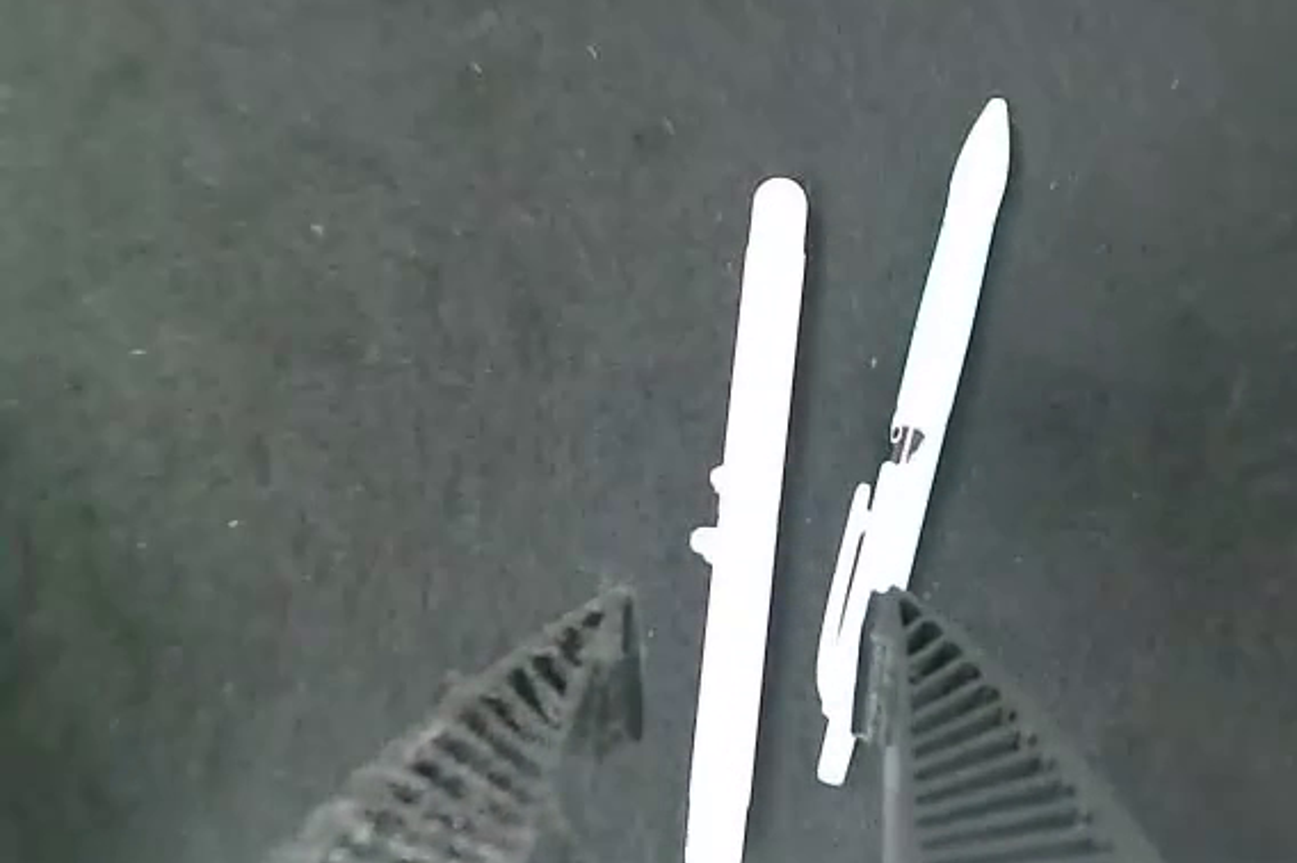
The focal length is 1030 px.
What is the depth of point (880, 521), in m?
0.216
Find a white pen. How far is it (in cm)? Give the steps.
Pixel: (880, 539)
Opposite edges: (819, 776), (996, 98)
Size in pixels = √((996 − 819)² + (776 − 98)²) = 701 px
Actual size ≈ 15.1 cm
Distance from the camera = focal length × actual size ÷ size in pixels = 1030 × 15.1 ÷ 701 = 22.2 cm
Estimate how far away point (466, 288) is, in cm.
22.5
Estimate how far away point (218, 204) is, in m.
0.228
